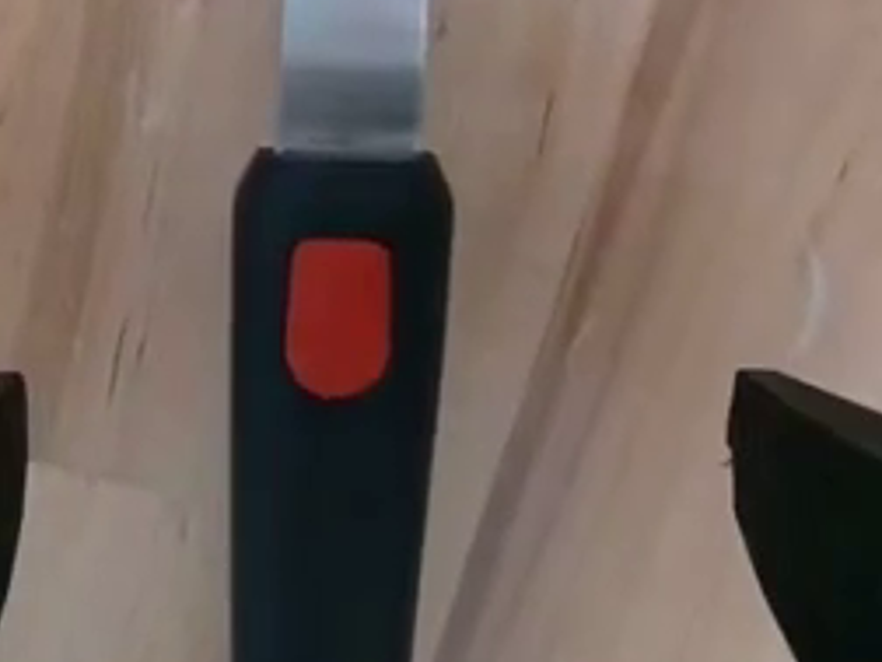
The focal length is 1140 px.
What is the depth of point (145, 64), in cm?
15.7
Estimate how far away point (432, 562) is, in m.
0.17
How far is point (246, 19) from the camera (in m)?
0.16
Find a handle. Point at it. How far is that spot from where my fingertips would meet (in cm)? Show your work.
Where the fingertips would meet: pixel (387, 433), depth ≈ 11.0 cm
Handle: pixel (337, 218), depth ≈ 13.1 cm
Ahead = object depth − fingertip depth = 13.1 − 11.0 = 2.1 cm
Right of the fingertips ≈ -0.4 cm
Down from the fingertips ≈ -2.1 cm
Total distance = √(ahead² + right² + down²) = √(2.1² + (-0.4)² + (-2.1)²) = 3.0 cm
